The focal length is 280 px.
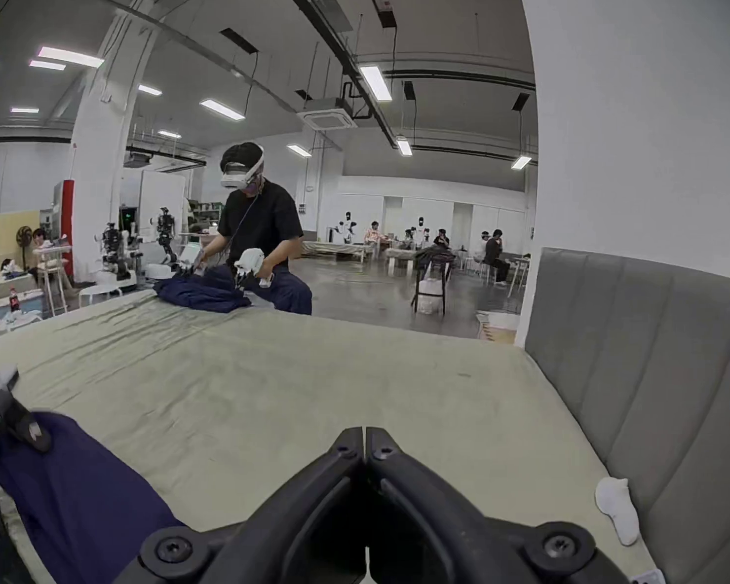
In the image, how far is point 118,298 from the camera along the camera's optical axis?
1099 millimetres

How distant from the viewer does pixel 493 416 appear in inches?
20.58

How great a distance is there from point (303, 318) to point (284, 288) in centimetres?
28.3

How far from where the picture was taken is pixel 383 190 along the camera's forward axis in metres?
8.386

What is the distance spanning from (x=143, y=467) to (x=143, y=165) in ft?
37.730

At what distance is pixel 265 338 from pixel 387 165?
865.4 centimetres

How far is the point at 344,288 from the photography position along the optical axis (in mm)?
4300

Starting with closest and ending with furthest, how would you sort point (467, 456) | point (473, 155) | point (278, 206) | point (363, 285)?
point (467, 456) → point (278, 206) → point (363, 285) → point (473, 155)

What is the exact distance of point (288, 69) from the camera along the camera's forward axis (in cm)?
580.6

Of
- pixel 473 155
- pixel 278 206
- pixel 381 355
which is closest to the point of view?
pixel 381 355

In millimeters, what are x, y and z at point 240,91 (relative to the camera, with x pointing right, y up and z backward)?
(-3698, 6088, -6530)

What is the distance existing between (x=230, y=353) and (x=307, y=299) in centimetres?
64.2

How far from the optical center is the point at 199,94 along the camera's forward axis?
631.9 centimetres

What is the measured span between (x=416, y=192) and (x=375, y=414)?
849.4 cm

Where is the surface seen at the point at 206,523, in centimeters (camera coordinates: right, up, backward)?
(-19.7, -28.0, -22.8)

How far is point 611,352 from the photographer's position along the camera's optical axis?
41.5 cm

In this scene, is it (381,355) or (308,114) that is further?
(308,114)

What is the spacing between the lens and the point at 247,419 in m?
0.454

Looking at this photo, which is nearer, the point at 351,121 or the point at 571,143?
the point at 571,143

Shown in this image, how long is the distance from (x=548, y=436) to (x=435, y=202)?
27.715ft

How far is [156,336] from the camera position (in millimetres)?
742

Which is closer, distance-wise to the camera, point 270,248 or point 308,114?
point 270,248

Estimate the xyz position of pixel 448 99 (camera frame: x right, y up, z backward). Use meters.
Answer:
(2.466, 5.769, -6.899)
